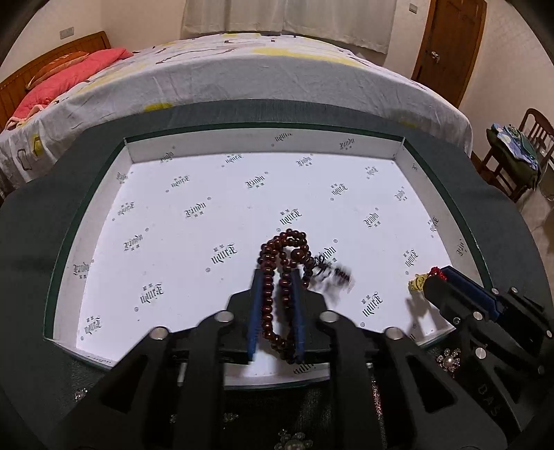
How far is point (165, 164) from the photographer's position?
199 millimetres

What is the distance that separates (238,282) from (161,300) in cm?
5.5

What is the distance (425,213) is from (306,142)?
14.8 centimetres

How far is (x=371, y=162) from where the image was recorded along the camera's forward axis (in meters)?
0.226

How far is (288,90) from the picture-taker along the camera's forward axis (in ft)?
1.178

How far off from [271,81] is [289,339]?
0.417 m

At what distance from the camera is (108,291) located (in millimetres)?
115

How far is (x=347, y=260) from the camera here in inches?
5.85

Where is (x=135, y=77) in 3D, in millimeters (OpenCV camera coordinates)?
(-315, -324, 310)

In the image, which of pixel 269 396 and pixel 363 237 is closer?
pixel 269 396

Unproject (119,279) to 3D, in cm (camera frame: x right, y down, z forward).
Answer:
(-11.7, 4.1, 12.2)

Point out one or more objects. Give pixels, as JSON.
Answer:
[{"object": "bead strand", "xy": [284, 263]}]

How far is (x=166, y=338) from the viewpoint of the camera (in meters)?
0.061

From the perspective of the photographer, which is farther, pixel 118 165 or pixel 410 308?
pixel 118 165

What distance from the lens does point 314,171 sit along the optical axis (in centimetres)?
20.5

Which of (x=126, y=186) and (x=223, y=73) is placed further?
(x=223, y=73)

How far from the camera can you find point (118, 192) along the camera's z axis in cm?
17.1

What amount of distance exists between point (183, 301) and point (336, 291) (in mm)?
100
